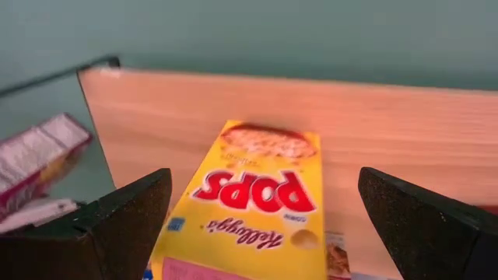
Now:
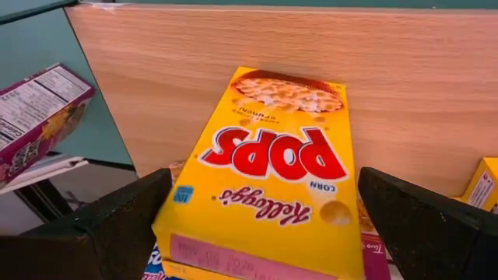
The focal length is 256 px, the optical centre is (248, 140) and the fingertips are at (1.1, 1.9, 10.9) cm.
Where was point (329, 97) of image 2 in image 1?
[304, 145]
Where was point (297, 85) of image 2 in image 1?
[277, 135]
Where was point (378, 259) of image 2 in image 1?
out of view
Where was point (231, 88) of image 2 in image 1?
[221, 137]
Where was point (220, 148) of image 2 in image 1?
[209, 186]
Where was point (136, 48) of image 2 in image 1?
[137, 106]
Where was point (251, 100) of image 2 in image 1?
[237, 148]
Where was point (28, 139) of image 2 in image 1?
[25, 182]
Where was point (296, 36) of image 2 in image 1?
[276, 98]
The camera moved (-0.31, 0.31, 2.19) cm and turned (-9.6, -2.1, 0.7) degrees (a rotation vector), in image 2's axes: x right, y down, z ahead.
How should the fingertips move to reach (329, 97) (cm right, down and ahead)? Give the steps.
In image 1: (304, 145)
Lens distortion: small
With the camera's turn undone = (304, 145) rotated by (9.6, 2.1, -0.7) degrees = (314, 101)
Disparity in x = 314 - 329 = -15 px
Pixels from centre = 314 - 248 = 66 px
Depth = (focal length * move right - pixels from centre * move ahead) / disparity = (256 * (-0.31) - 66 * 2.19) / (-15) = (-79.36 - 144.54) / (-15) = -223.9 / (-15) = 14.9 cm
Right of the camera = (x - centre x) * depth / focal length = (329 - 248) * 14.9 / 256 = 4.7 cm
Down from the camera = (y - centre y) * depth / focal length = (97 - 140) * 14.9 / 256 = -2.5 cm
Offset = (right, down, depth) - fingertips = (4.7, -2.5, 14.9) - (1.1, 1.9, 10.9) = (3.6, -4.4, 4.0) cm
Would the fingertips close on that exact spot? no
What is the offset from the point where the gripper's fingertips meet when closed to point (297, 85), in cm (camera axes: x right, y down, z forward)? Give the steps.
In image 1: (277, 135)
Lens distortion: small
With the camera's turn undone = (277, 135) rotated by (9.6, 2.1, -0.7) degrees = (287, 91)
Disparity in x = 287 - 297 = -10 px
Pixels from centre = 287 - 248 = 39 px
Depth = (focal length * move right - pixels from centre * move ahead) / disparity = (256 * (-0.31) - 39 * 2.19) / (-10) = (-79.36 - 85.41) / (-10) = -164.77 / (-10) = 16.5 cm
Right of the camera = (x - centre x) * depth / focal length = (297 - 248) * 16.5 / 256 = 3.2 cm
Down from the camera = (y - centre y) * depth / focal length = (85 - 140) * 16.5 / 256 = -3.5 cm
Offset = (right, down, depth) - fingertips = (3.2, -3.5, 16.5) - (1.1, 1.9, 10.9) = (2.1, -5.4, 5.6) cm
Would the fingertips close on that exact spot? no
